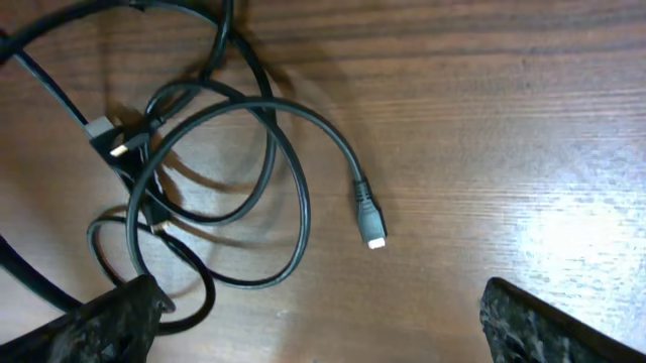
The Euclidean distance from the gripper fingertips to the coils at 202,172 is one hundred forty-nine millimetres.
